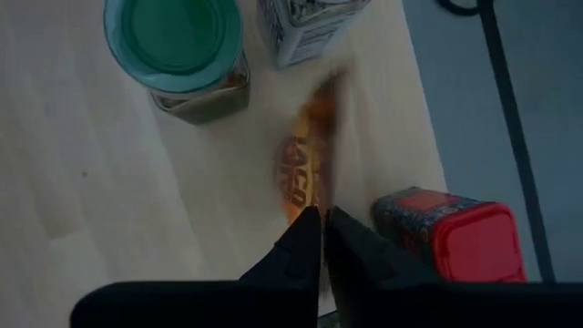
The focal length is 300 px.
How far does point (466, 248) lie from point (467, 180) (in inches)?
48.69

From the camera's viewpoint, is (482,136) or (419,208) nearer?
(419,208)

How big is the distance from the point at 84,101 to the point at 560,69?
164.7 centimetres

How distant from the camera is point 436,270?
14.4 cm

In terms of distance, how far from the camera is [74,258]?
0.326 m

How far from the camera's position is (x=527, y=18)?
1.185 m

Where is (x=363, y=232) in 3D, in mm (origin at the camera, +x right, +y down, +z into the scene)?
(19, 18, 79)

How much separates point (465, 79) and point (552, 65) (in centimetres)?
39.6

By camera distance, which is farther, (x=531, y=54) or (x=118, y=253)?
(x=531, y=54)

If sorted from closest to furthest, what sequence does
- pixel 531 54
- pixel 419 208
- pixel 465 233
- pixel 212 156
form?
pixel 465 233 < pixel 419 208 < pixel 212 156 < pixel 531 54

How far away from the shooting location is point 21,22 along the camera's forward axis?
0.305m

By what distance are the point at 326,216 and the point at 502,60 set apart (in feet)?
4.724

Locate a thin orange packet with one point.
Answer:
(306, 164)

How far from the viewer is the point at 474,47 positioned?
117.1 cm

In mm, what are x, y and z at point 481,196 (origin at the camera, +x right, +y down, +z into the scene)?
(778, 130, 1219)

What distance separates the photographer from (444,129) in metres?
1.174

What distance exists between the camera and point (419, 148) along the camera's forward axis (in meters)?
0.220

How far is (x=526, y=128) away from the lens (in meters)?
1.220
